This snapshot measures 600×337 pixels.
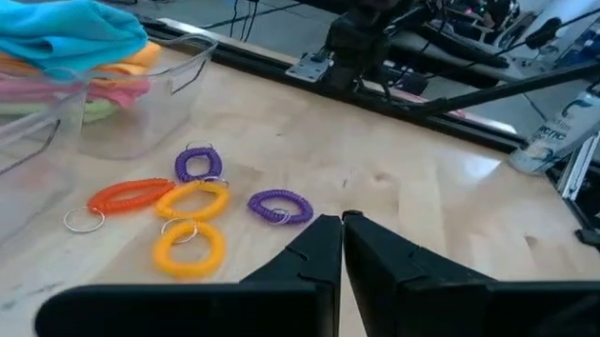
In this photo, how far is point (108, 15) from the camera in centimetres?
28.9

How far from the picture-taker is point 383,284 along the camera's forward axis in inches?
2.48

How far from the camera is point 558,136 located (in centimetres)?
43.3

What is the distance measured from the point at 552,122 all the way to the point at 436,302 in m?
0.536

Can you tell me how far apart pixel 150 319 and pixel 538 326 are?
4.4 cm

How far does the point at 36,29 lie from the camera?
0.271m

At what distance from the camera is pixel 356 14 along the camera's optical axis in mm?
460

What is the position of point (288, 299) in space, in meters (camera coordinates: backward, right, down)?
(-0.034, -0.001, 0.014)

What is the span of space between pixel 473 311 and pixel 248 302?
2.5 cm

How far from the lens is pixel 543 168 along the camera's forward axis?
0.458m

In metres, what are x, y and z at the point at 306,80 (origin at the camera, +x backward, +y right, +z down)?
(-0.486, 0.010, -0.138)

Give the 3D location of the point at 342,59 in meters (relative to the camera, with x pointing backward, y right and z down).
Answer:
(-0.490, 0.067, -0.173)

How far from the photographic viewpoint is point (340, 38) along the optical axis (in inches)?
18.68

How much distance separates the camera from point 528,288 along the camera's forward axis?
0.105 ft

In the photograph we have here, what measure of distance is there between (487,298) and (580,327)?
11 mm

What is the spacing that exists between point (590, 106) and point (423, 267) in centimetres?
50.8

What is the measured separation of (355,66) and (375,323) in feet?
1.541

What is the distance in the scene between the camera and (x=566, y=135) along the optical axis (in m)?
0.428
